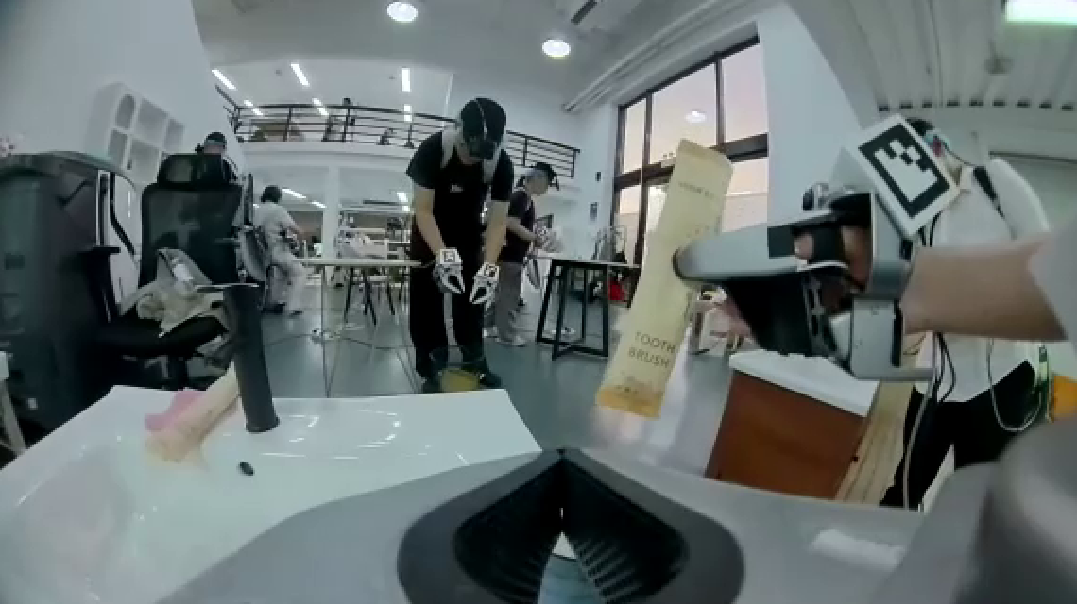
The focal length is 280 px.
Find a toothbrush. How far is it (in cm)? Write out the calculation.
Location: (660, 285)
Endpoints: (642, 272), (696, 289)
Span in the image = sqrt((696 - 642)^2 + (289 - 272)^2) = 57 px
Real span ≈ 4.0 cm
Distance from the camera = focal length * real span / span in the image = 280 * 4.0 / 57 = 19.6 cm
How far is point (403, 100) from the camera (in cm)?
471.9
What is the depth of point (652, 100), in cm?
475.5
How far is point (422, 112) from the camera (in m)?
4.867
